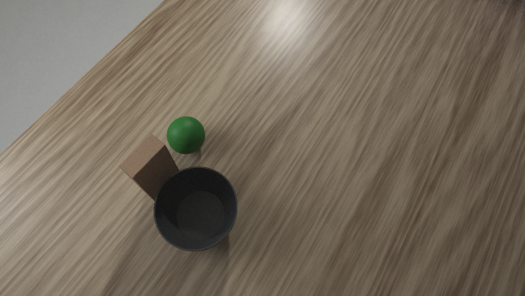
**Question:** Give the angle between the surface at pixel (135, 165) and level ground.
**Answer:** Approximately 0 degrees

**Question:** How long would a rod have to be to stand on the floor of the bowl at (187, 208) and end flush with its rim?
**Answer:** Approximately 2.4 inches

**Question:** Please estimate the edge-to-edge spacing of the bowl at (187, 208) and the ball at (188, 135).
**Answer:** Approximately 1.6 inches

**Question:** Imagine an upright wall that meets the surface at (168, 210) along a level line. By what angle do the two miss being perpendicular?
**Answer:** Approximately 63 degrees

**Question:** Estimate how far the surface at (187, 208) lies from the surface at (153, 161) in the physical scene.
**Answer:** Approximately 5.4 inches

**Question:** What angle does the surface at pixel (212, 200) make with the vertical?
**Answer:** Approximately 89 degrees

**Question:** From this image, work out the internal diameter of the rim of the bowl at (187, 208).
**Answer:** Approximately 4.8 inches

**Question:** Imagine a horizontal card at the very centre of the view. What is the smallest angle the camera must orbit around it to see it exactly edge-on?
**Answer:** Approximately 68 degrees

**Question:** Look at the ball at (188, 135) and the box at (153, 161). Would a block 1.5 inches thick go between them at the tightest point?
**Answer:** No

